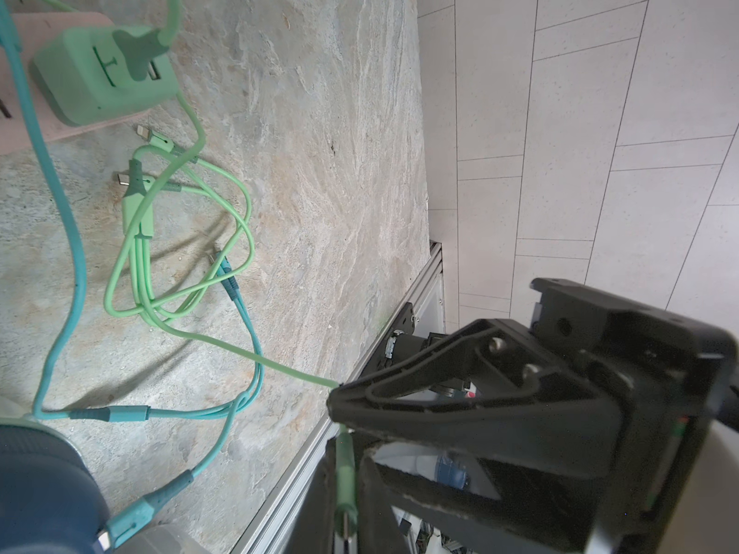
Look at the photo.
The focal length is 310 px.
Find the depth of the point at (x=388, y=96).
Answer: Approximately 46.7 centimeters.
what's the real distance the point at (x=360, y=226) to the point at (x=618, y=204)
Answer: It's about 48.1 centimeters.
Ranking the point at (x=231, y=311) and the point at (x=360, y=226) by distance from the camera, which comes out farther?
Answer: I think the point at (x=360, y=226).
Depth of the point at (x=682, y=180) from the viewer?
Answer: Around 54.0 centimeters.
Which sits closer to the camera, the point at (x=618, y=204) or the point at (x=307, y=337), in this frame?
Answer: The point at (x=307, y=337) is the nearer one.
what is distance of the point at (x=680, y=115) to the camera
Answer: That's 50.3 centimeters.
